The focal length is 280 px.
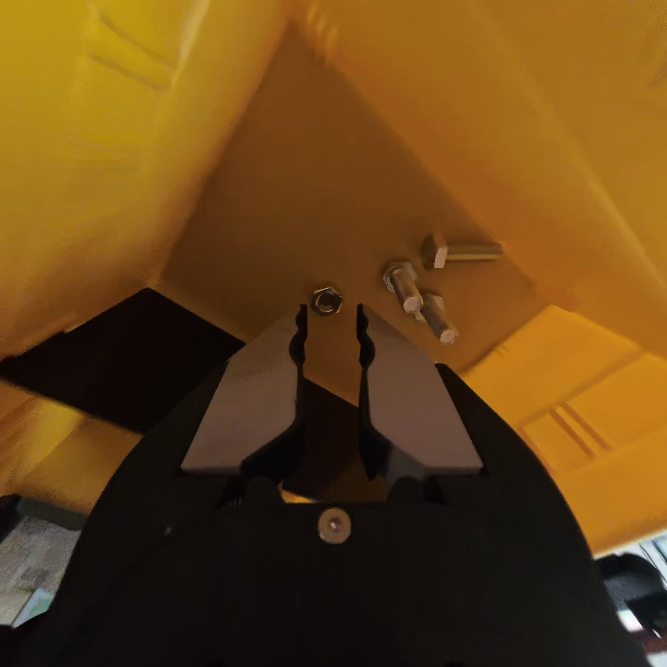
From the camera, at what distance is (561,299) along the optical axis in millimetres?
146

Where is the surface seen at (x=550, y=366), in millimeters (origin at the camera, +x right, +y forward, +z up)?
(114, 147, -17)

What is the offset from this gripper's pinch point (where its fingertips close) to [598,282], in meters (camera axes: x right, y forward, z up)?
(0.099, -0.049, 0.005)

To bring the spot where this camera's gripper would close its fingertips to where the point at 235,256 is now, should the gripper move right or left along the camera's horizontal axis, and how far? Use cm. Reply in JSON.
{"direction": "left", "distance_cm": 5.0}

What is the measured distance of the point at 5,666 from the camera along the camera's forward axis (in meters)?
0.174

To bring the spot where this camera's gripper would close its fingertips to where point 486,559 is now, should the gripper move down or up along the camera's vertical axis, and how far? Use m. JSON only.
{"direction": "down", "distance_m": 0.051}

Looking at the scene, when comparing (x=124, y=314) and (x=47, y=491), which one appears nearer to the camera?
(x=124, y=314)

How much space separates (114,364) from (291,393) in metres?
0.074

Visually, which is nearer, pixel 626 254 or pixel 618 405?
pixel 626 254

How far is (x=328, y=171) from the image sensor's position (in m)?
0.127

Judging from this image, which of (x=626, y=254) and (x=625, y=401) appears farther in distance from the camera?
(x=625, y=401)

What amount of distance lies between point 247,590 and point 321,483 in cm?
9.5

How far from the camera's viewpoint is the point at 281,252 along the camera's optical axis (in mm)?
145

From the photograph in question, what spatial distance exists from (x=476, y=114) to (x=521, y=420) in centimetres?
13.9

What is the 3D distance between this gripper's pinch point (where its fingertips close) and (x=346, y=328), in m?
0.021

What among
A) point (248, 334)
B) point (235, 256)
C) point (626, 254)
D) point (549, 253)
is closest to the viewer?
point (626, 254)

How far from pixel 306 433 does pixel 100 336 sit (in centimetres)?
9.9

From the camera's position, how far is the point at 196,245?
142 millimetres

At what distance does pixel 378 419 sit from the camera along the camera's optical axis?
0.075 meters

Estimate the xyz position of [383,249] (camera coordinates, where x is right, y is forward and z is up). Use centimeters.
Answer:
(2.6, 14.5, 4.3)

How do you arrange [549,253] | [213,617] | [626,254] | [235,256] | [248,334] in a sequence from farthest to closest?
[248,334] → [235,256] → [549,253] → [626,254] → [213,617]

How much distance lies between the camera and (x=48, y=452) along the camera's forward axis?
0.177 meters

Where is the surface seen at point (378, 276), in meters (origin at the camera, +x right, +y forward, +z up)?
(0.025, 0.153, 0.031)

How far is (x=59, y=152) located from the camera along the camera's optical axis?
60 millimetres

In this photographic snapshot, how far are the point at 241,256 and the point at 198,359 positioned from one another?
56 mm

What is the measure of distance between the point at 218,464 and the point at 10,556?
2.970 m

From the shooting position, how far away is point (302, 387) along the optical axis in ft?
0.280
